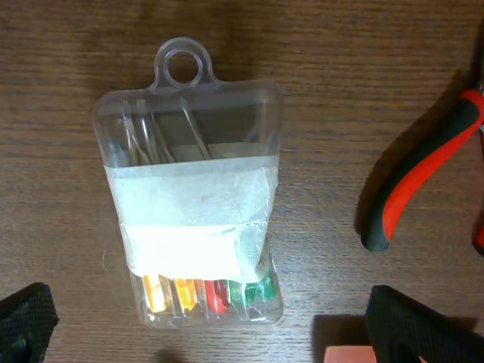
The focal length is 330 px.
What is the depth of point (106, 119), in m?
0.121
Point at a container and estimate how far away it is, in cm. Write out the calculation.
Pixel: (188, 134)
Edge pixels: (109, 182), (276, 182)
Span in the image = 276 − 109 = 167 px
Physical span ≈ 6.3 cm
Depth = focal length × physical span / span in the image = 330 × 6.3 / 167 = 12.4 cm
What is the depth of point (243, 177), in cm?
11.8
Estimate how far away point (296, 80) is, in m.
0.144
